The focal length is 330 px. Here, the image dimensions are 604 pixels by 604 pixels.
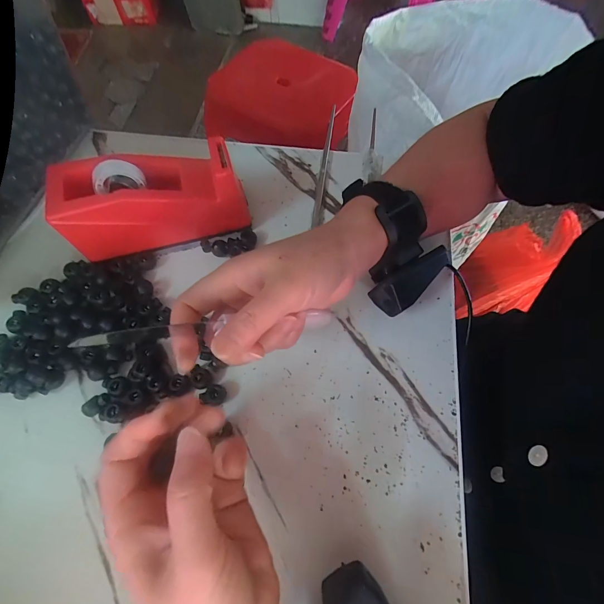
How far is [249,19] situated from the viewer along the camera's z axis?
4.716ft

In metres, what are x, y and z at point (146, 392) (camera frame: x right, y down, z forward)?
(-0.118, 0.069, 0.252)

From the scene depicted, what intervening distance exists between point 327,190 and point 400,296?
15.1cm

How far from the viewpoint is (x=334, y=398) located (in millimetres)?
258

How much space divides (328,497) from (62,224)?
0.927ft

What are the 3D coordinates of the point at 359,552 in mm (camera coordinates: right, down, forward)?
(38, 165, 218)

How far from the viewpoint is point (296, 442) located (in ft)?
0.80

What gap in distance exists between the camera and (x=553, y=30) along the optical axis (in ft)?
1.65

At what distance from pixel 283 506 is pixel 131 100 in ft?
5.32

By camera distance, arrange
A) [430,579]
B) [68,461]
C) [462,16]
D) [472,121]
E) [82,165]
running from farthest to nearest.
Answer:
[462,16] > [472,121] > [82,165] > [68,461] > [430,579]

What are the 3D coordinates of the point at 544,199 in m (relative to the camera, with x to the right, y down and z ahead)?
(0.202, -0.085, 0.277)

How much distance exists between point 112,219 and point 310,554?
283mm

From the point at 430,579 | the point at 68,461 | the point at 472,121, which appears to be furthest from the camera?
the point at 472,121

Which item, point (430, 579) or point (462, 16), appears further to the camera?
point (462, 16)

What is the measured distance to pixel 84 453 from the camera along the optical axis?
0.24 metres

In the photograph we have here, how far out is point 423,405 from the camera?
25.4 centimetres

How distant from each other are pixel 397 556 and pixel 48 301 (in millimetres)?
330

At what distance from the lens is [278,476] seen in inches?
9.30

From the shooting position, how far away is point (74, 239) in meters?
0.27

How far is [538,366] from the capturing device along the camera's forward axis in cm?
40.0

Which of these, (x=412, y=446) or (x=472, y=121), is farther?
(x=472, y=121)

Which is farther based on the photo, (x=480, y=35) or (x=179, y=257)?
(x=480, y=35)

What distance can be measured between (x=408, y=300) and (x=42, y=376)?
0.28 m
